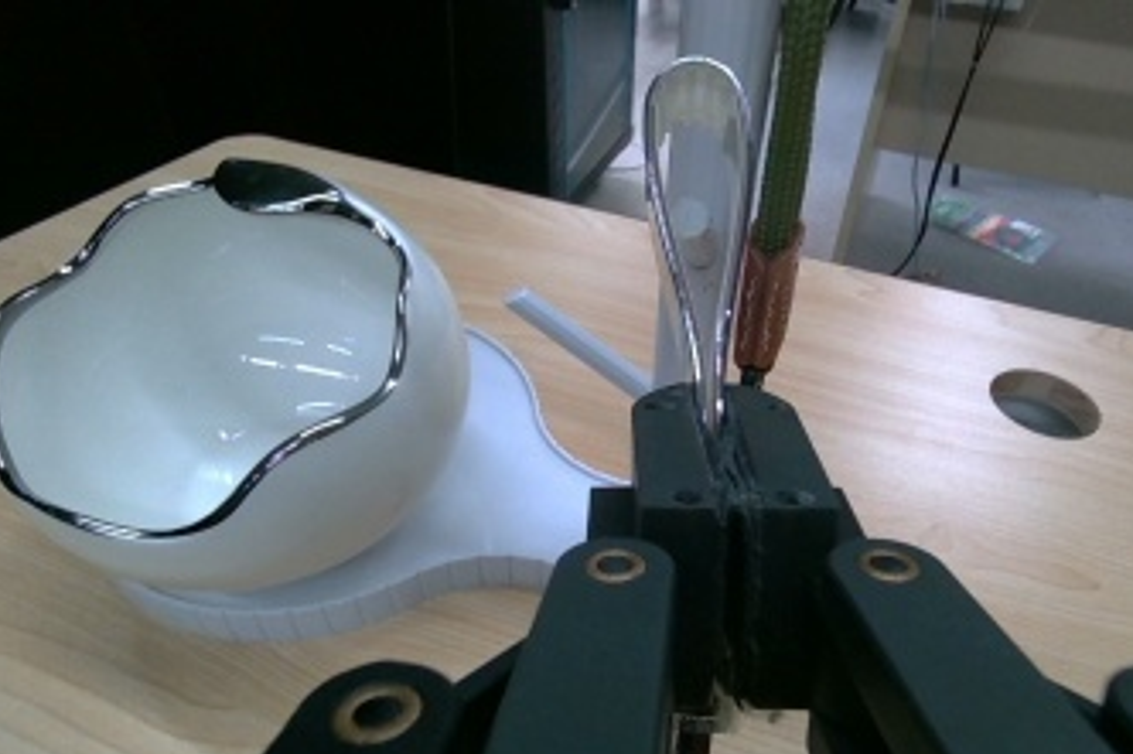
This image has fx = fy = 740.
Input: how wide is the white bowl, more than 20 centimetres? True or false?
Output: False.
